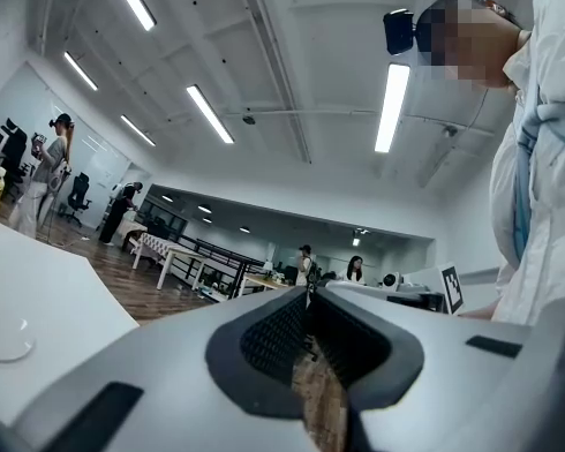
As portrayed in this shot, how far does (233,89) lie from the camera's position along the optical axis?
2.591 meters

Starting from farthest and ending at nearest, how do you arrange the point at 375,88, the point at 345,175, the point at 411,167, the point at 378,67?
1. the point at 345,175
2. the point at 411,167
3. the point at 375,88
4. the point at 378,67

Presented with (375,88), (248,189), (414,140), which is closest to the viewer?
(375,88)

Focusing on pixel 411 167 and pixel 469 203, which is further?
pixel 411 167

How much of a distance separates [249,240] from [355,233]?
10.470 feet

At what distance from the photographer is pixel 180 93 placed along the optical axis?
3.034m

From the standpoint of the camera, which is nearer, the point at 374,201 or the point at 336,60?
the point at 336,60

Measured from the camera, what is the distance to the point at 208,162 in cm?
475.5

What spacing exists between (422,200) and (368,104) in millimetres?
2098

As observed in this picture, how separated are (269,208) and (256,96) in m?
2.218

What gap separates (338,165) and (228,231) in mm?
3859

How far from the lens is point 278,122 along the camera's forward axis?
302.6 cm

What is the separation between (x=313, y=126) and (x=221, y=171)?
9.117 ft

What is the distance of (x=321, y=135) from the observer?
2.891 meters

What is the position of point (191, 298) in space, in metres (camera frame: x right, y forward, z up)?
(-1.674, 3.036, -1.335)

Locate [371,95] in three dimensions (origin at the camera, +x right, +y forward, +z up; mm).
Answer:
(1195, 1806, 1812)

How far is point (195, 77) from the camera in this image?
253.2 cm

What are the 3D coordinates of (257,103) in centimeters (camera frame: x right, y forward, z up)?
(-51.8, 274.1, 221.4)

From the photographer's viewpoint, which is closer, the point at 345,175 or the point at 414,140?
the point at 414,140

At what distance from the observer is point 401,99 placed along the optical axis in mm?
1188

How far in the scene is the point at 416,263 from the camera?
346.7 cm

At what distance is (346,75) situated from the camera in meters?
1.691

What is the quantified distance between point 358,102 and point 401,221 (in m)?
2.225
